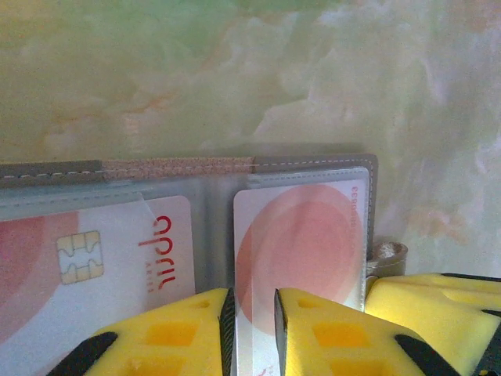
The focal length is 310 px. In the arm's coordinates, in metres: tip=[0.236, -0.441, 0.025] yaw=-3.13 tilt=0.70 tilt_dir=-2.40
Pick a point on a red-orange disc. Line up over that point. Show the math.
Red-orange disc: pixel (301, 235)
Spot straight below the gripper: (253, 283)
Gap right in the image ≈ 0.018 m
Gap up in the image ≈ 0.013 m
Image right, in the arm's axes = (cos(yaw), sin(yaw)) = (cos(-3.13), sin(-3.13)) = (-1.000, -0.012)
Image up, in the arm's axes = (-sin(yaw), cos(yaw)) = (0.012, -1.000)
Move = gap right × image right + gap up × image up = 0.018 × (-1.000, -0.012) + 0.013 × (0.012, -1.000) = (-0.018, -0.013) m
New position = tip + move = (0.236, -0.441) + (-0.018, -0.013) = (0.218, -0.454) m
Length of the move = √((-0.018)² + (-0.013)²) = 0.022 m
Lined up to begin with (within 0.02 m)? 0.022 ≥ 0.02, so no
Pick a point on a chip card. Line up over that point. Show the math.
Chip card: pixel (117, 251)
Spot straight below the gripper: (253, 283)
Gap right in the image ≈ -0.039 m
Gap up in the image ≈ 0.014 m
Image right, in the arm's axes = (cos(yaw), sin(yaw)) = (cos(-3.13), sin(-3.13)) = (-1.000, -0.012)
Image up, in the arm's axes = (-sin(yaw), cos(yaw)) = (0.012, -1.000)
Move = gap right × image right + gap up × image up = -0.039 × (-1.000, -0.012) + 0.014 × (0.012, -1.000) = (0.039, -0.014) m
New position = tip + move = (0.236, -0.441) + (0.039, -0.014) = (0.275, -0.455) m
Length of the move = √(0.039² + (-0.014)²) = 0.041 m
Lined up to begin with (within 0.02 m)? 0.041 ≥ 0.02, so no
